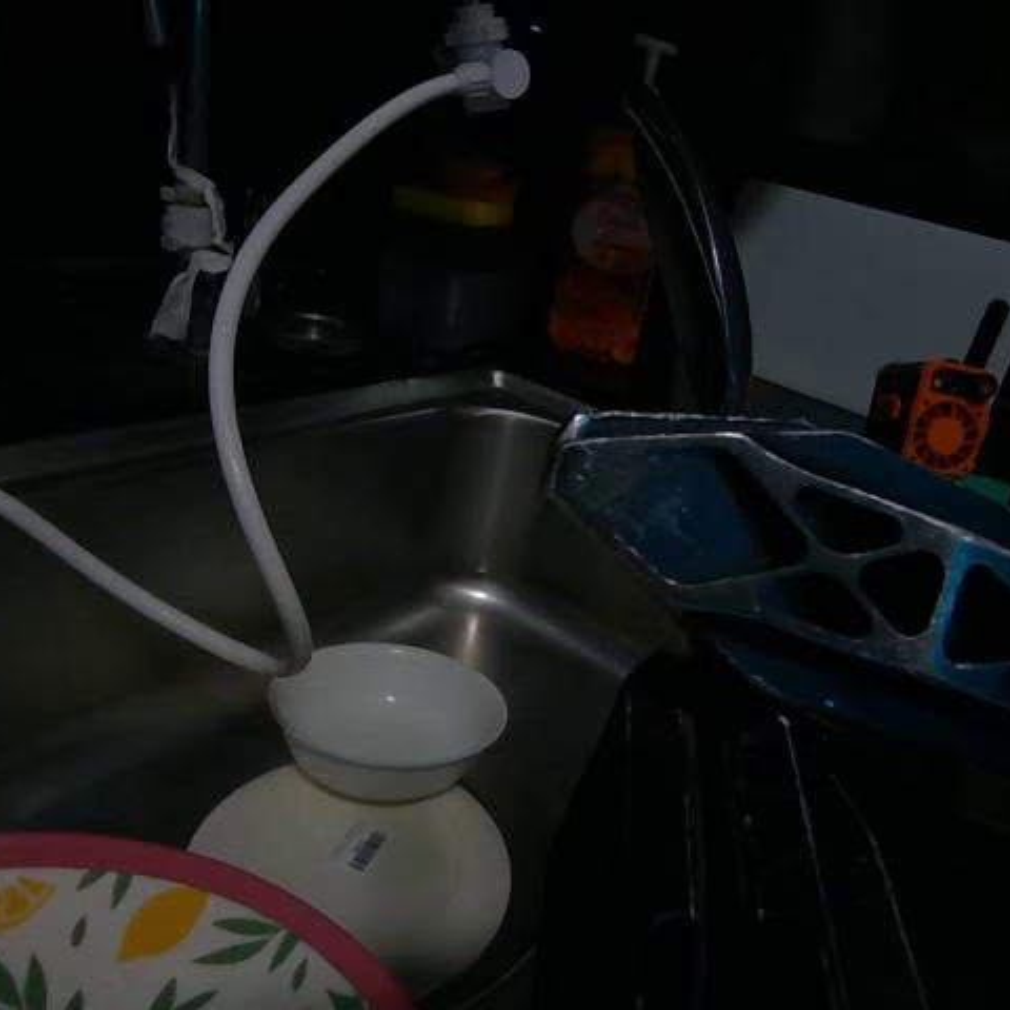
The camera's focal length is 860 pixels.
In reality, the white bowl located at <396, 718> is 133 millimetres wide.
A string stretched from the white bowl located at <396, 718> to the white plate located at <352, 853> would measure 86 millimetres.
